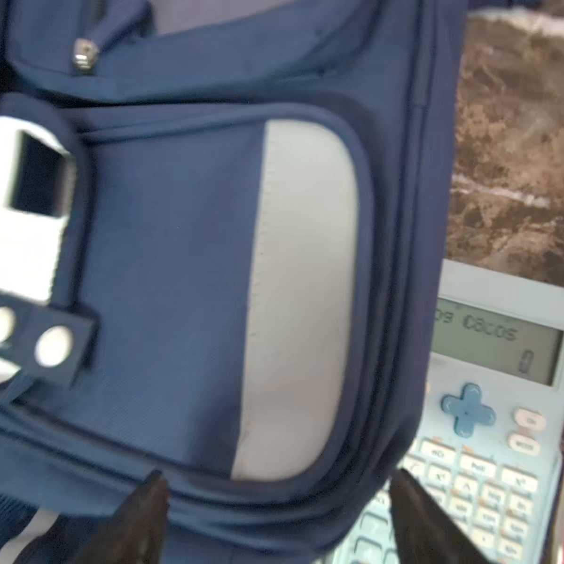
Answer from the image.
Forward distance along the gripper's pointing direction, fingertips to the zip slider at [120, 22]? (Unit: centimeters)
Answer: Around 10.7 cm to go.
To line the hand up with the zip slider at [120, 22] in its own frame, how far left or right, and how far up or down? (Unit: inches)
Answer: The alignment correction needed for the zip slider at [120, 22] in the end effector's frame is 2.5 in to the left and 4.7 in up.
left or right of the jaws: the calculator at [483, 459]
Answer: Looks like right.
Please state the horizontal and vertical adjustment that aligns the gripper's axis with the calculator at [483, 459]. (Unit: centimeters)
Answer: You'd move 9.1 cm to the right and 3.7 cm down.
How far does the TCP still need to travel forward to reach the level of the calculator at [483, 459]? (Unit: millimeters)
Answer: I'd say 27 mm.
